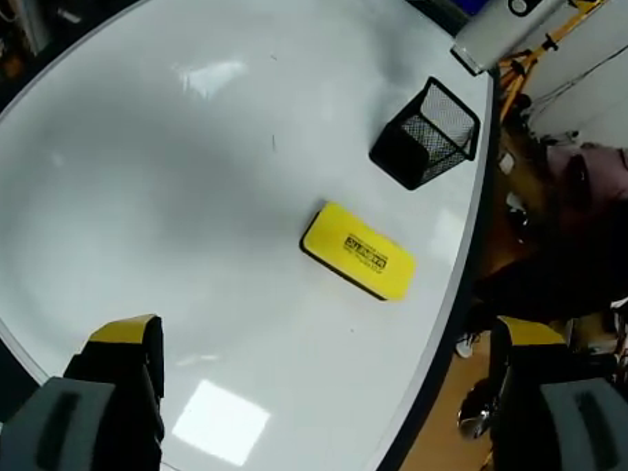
What depth does the camera see the yellow eraser at <336, 238> at?
26 cm

Is the yellow eraser at <336, 238> small enough across to fit a 3 cm opening? Yes or no?
No

